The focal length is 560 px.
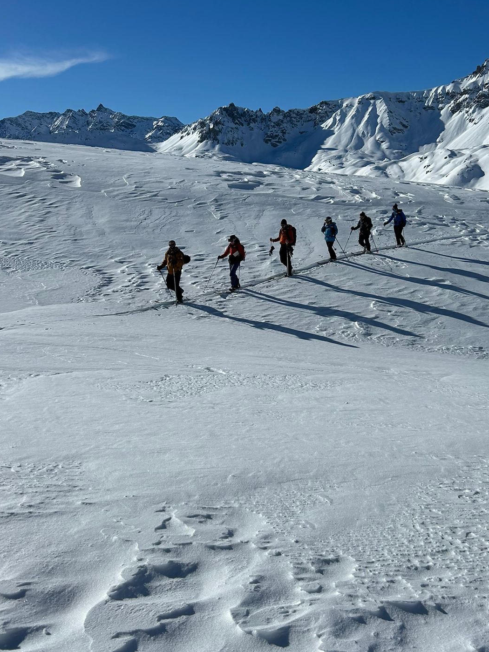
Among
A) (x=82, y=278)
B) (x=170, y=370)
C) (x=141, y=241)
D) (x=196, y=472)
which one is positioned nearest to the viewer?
(x=196, y=472)

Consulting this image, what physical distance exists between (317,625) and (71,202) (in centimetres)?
2504

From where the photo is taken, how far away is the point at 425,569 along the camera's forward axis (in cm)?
331

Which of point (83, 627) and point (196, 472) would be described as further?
point (196, 472)

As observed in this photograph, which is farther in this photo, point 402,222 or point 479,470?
point 402,222

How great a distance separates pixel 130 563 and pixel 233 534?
67 cm

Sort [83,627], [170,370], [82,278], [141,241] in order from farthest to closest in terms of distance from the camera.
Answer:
[141,241] → [82,278] → [170,370] → [83,627]

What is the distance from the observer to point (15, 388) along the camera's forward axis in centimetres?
711

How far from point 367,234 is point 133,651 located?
16661mm

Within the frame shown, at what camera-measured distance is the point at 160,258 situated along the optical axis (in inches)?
773

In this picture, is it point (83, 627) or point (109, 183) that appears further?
point (109, 183)

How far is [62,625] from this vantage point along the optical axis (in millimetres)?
2754

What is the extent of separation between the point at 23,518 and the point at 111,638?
4.11 ft

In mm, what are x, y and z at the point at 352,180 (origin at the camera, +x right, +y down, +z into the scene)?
(6366, -8549, 32278)

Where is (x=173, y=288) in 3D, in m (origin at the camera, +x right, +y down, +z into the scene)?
(-1.95, -1.06, 15.71)

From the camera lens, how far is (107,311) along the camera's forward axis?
46.4ft

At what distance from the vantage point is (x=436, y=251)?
61.3 ft

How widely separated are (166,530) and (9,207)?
23598 mm

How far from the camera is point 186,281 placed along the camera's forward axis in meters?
17.4

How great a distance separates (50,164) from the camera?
104ft

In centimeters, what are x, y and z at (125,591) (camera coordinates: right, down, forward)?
(-59, 131, 300)

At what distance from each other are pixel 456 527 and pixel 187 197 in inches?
958

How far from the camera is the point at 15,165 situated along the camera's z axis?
30.5 m
